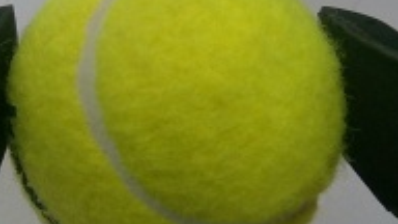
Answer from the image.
Question: Which has the lower depth value, the point at column 241, row 48 or the point at column 357, row 57?
Answer: The point at column 241, row 48

Question: Depth comparison between the point at column 340, row 32 and the point at column 210, row 181: which is farther?
Answer: The point at column 340, row 32

Question: Say the depth of the held tennis ball seen at column 174, row 113. Measure in centimeters. A rough figure will do.
Answer: 7 cm

Question: depth from camera for the point at column 168, row 23
Measure in centimeters. A rough figure will do.
Answer: 7 cm

